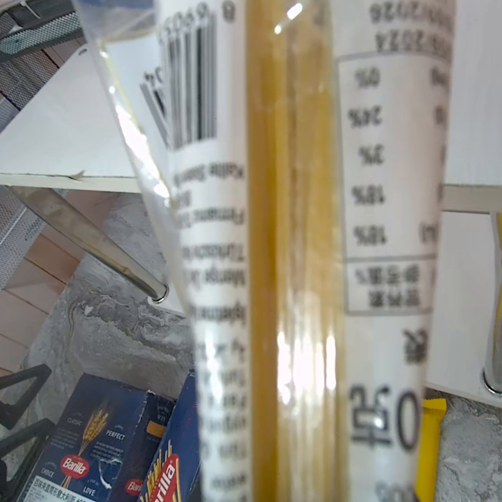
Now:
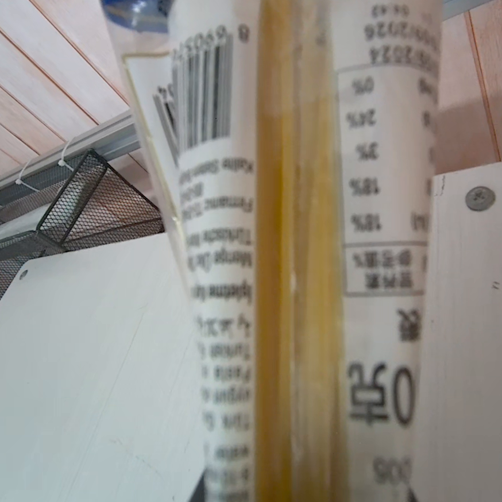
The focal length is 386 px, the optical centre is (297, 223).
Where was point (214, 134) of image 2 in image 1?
moved
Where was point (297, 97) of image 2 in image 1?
moved
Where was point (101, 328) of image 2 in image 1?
hidden
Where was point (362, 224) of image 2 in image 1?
moved
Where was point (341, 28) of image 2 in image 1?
moved
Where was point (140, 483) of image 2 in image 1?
hidden
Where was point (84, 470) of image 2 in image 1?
hidden
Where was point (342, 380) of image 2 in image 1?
moved
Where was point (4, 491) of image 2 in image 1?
[107, 146]
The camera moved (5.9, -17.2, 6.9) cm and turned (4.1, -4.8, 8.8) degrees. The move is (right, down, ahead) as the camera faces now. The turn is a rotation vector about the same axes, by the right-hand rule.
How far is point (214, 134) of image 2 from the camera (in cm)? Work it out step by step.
In image 1: it moved, so can't triangulate
Depth by eye ~ 6.4 cm
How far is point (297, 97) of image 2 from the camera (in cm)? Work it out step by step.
In image 1: it moved, so can't triangulate
Depth by eye ~ 6.7 cm
